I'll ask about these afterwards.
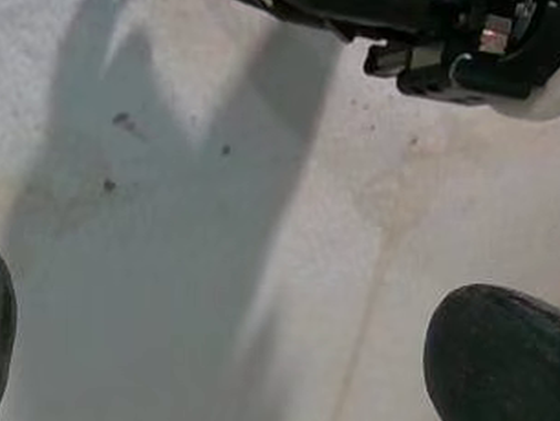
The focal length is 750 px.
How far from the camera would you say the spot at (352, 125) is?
Looks like 347 mm.
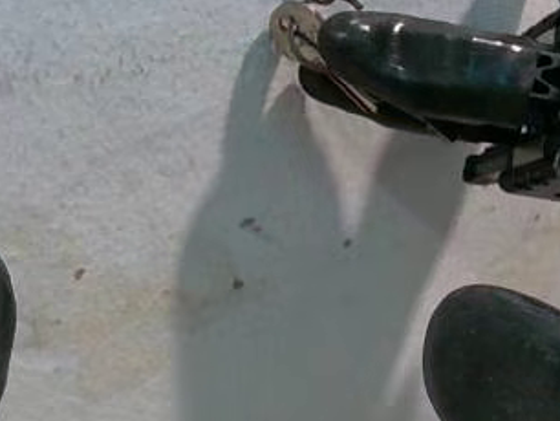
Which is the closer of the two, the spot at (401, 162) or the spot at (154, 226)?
the spot at (154, 226)
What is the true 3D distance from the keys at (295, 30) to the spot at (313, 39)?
Close to 9 mm.
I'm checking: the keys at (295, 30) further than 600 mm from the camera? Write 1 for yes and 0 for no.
0
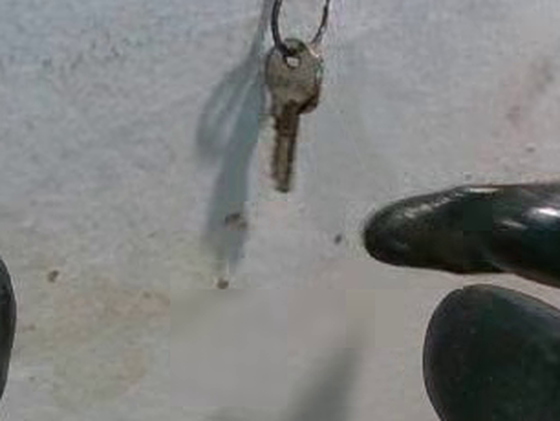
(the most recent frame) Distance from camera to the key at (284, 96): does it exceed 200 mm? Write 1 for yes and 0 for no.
1
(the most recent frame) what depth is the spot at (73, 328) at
Roughly 242 mm.
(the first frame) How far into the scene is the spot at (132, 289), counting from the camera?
It's 301 mm away.
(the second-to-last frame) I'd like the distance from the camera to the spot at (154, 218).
Close to 259 mm.
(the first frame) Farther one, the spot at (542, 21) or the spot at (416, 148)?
The spot at (416, 148), it's more distant.
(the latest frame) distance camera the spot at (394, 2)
272 mm, roughly.
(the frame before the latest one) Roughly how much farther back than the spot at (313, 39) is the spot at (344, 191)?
57 mm behind.
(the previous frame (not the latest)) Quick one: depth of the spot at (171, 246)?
268 mm.
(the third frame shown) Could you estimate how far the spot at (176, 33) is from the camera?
Roughly 227 mm.
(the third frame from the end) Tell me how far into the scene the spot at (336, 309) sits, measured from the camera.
409 mm or so.
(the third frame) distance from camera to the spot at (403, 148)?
Maybe 302 mm.
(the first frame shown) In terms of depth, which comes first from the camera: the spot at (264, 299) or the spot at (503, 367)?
I'd say the spot at (503, 367).
